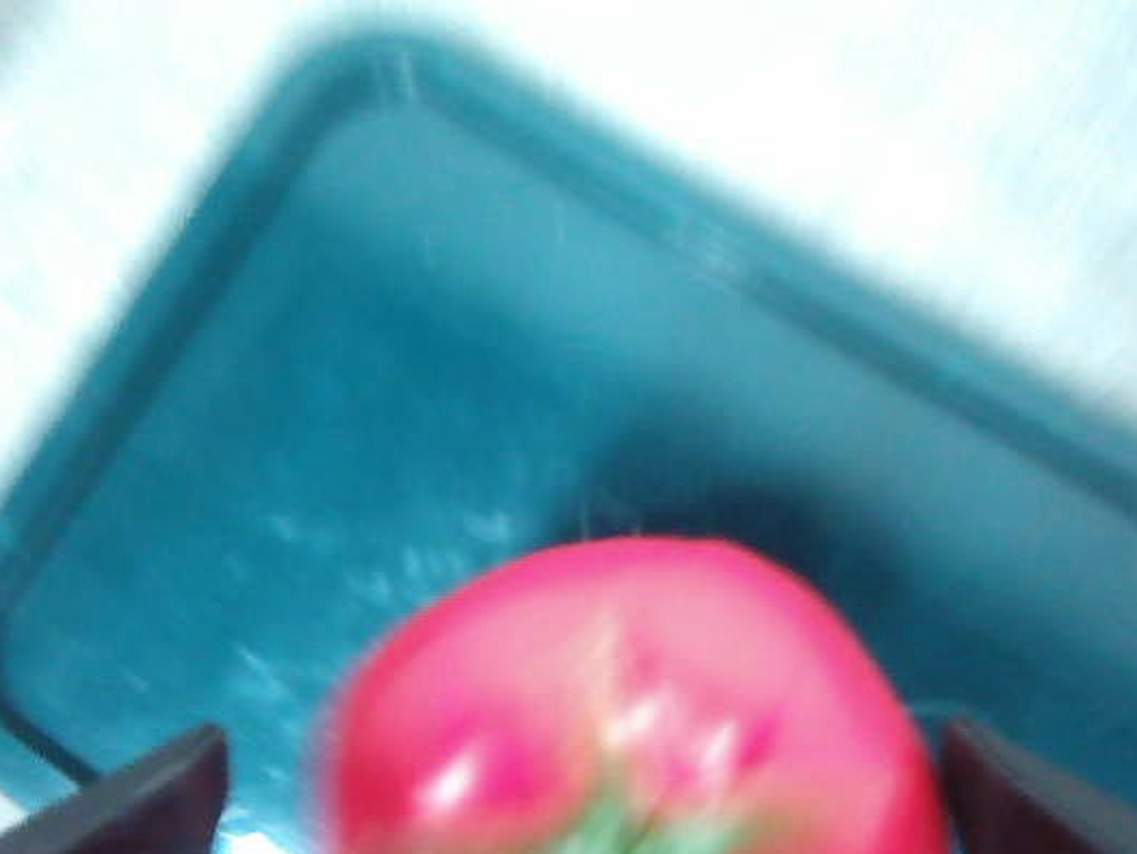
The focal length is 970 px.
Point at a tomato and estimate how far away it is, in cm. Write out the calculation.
Pixel: (633, 803)
Opposite edges: (323, 788), (936, 788)
Apparent size = 936 - 323 = 613 px
Real size ~ 7.0 cm
Depth = focal length * real size / apparent size = 970 * 7.0 / 613 = 11.1 cm
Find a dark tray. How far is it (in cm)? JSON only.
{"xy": [445, 337], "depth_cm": 18.1}
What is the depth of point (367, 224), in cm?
18.5
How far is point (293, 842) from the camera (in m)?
0.175
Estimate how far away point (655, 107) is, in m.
0.183
